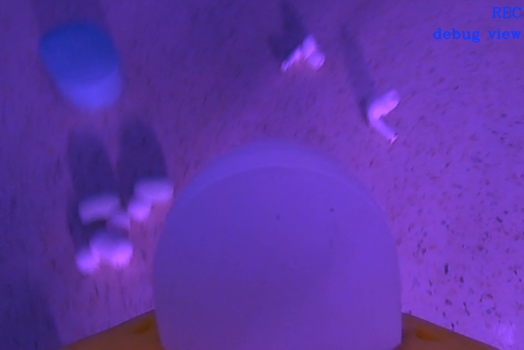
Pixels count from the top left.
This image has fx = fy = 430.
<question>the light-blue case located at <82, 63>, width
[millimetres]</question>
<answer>About 41 millimeters.</answer>
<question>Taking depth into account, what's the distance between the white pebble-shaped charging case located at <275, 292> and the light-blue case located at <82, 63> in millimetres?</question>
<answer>About 232 millimeters.</answer>
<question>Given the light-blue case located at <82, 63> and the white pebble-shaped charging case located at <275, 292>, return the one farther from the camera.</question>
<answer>The light-blue case.</answer>
